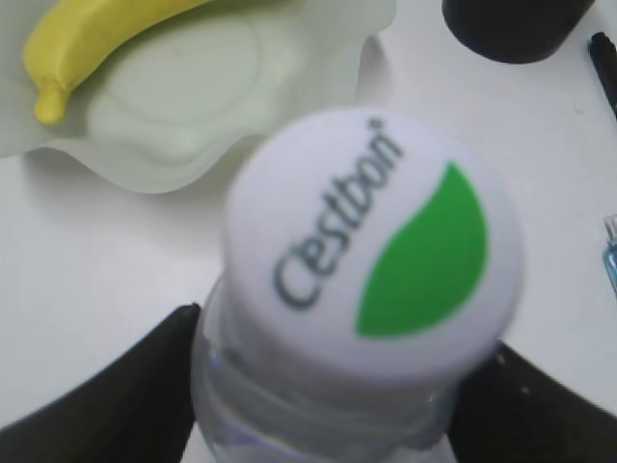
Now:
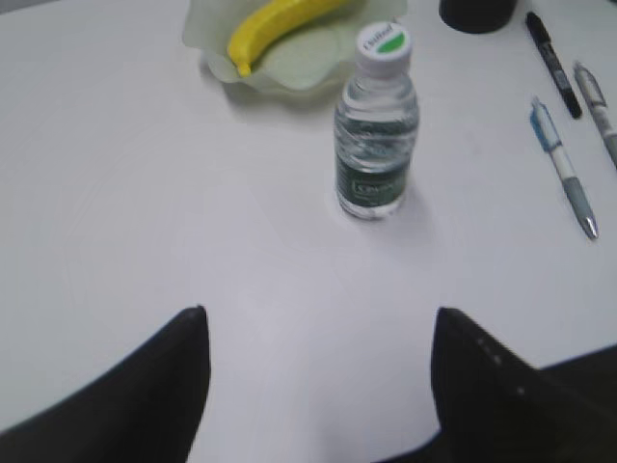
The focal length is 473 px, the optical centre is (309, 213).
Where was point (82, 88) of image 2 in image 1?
out of view
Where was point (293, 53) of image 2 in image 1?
[170, 65]
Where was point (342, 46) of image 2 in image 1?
[266, 61]
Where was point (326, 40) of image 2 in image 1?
[236, 43]
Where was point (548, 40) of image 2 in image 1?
out of view
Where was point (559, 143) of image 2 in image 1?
out of view
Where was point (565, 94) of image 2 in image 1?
out of view
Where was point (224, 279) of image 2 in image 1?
out of view
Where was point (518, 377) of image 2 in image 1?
on the gripper
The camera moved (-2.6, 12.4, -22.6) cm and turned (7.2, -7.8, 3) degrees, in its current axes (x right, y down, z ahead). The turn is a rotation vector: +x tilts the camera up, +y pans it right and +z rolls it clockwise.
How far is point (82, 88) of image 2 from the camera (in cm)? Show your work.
Match in image 1: out of view, so can't triangulate
Depth ≈ 50.4 cm
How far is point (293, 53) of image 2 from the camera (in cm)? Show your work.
Match in image 1: (170, 65)
Lens distortion: small
Without the rotation = (170, 65) rotated by (-7.2, 7.8, -3) degrees = (235, 137)
Shift in y = 137 - 53 = 84 px
Pixels from centre = 137 - 213 = -76 px
Depth = (focal length · move down - pixels from centre · move ahead) / shift = (473 · 12.4 - (-76) · (-22.6)) / 84 = (5865.2 - 1717.6) / 84 = 4147.6 / 84 = 49.4 cm
